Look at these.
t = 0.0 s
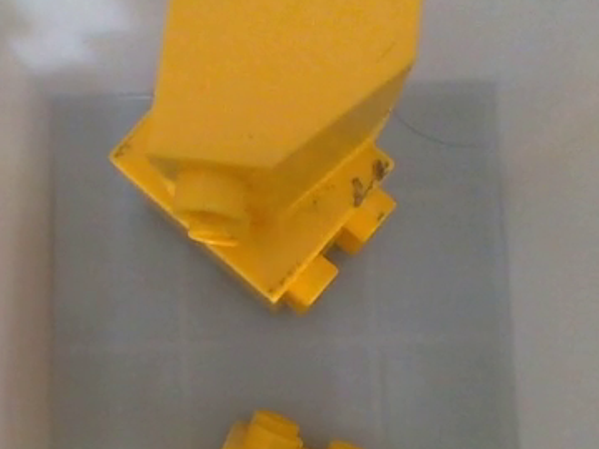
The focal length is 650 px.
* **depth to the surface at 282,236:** 109 mm
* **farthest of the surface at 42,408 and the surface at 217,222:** the surface at 42,408
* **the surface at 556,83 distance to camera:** 120 mm
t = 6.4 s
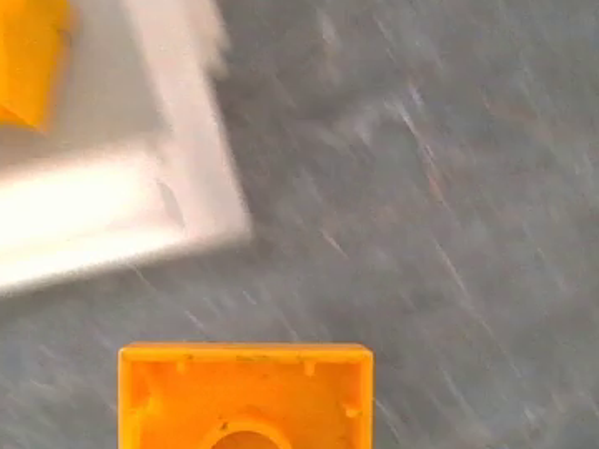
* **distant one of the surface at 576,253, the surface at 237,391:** the surface at 576,253
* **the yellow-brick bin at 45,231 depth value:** 146 mm
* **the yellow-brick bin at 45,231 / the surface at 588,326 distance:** 137 mm
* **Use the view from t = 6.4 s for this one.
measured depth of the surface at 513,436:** 166 mm
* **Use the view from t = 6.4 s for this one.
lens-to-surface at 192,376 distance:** 81 mm
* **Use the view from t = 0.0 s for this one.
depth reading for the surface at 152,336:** 136 mm
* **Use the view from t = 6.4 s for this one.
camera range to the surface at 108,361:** 177 mm
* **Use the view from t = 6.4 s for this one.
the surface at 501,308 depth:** 173 mm
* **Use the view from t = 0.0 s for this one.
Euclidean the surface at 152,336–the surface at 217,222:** 58 mm
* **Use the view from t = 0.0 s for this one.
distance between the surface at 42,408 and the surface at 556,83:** 117 mm
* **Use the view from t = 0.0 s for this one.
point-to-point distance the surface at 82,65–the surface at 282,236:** 55 mm
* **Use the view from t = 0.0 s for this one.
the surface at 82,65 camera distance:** 128 mm
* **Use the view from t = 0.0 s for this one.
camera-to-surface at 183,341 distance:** 137 mm
